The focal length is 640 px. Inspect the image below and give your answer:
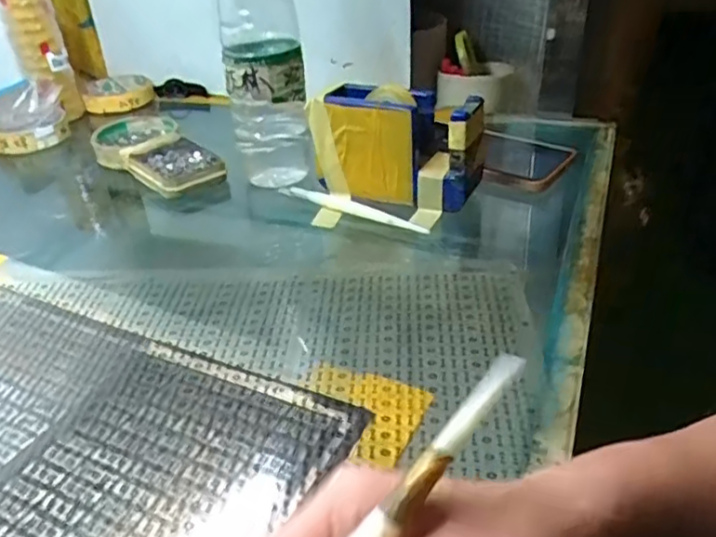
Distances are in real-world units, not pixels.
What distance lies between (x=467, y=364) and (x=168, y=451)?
15.9 cm

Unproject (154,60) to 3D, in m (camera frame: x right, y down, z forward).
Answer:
(-0.260, -0.266, 0.819)

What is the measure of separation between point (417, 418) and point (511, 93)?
0.529m

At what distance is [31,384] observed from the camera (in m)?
0.359

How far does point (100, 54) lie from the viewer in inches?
33.33

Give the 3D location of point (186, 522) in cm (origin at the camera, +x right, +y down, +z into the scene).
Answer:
(-7.3, 10.8, 27.2)

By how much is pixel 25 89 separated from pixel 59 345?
0.454m

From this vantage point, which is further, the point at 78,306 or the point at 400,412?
the point at 78,306

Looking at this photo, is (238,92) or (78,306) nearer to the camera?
(78,306)

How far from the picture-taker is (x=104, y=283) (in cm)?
44.4

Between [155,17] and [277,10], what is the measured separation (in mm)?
301

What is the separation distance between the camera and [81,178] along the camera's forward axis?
31.64 inches

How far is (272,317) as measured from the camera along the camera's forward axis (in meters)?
0.396

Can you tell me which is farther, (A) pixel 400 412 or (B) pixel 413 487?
(A) pixel 400 412

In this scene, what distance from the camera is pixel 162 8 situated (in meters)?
0.736

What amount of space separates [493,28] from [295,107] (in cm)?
33.6

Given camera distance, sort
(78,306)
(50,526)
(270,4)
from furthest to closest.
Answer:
1. (270,4)
2. (78,306)
3. (50,526)

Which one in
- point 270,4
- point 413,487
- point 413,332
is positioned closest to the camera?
point 413,487

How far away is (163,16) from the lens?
0.745 metres

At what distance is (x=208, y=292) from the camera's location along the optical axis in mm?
424

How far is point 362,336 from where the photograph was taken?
373mm

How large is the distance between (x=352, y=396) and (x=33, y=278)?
0.267m

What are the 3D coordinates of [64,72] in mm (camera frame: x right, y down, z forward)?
(-341, -228, 745)
